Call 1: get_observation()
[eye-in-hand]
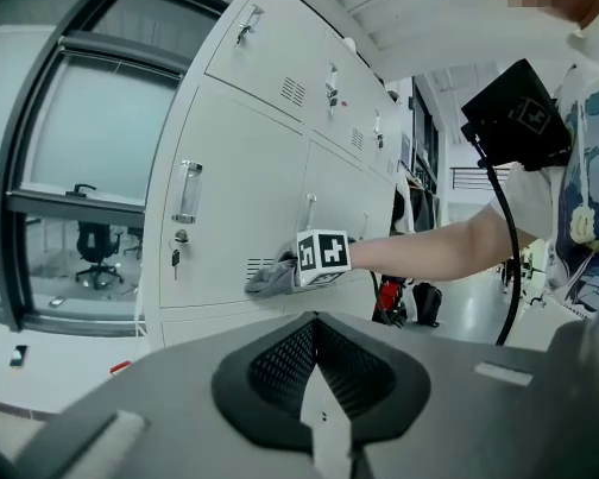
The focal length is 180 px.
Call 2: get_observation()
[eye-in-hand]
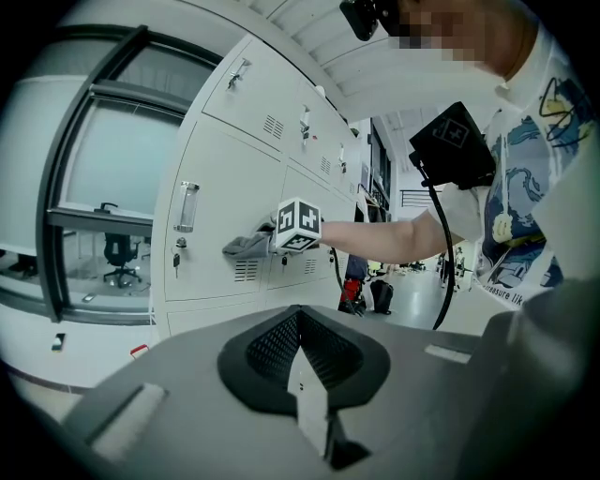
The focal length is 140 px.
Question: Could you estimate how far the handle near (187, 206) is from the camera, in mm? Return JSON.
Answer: {"estimate_mm": 262}

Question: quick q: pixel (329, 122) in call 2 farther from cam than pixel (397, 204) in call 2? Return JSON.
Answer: {"estimate": false}

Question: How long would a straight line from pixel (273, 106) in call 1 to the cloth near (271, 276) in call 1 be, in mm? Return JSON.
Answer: {"estimate_mm": 388}

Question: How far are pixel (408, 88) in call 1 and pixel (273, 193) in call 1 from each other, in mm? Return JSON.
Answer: {"estimate_mm": 2806}

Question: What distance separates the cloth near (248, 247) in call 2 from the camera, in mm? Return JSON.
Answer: {"estimate_mm": 330}

